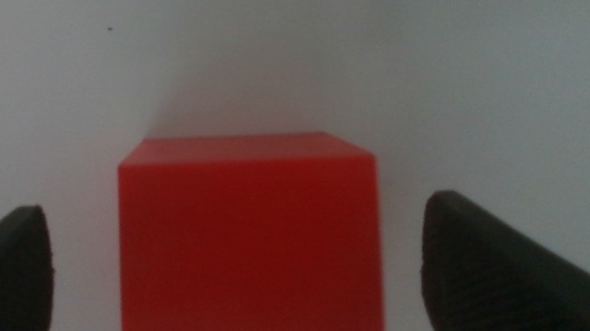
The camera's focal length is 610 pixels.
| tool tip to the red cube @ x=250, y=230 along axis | 2.7 centimetres. |
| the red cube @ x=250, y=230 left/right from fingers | 0.3 centimetres to the right. |
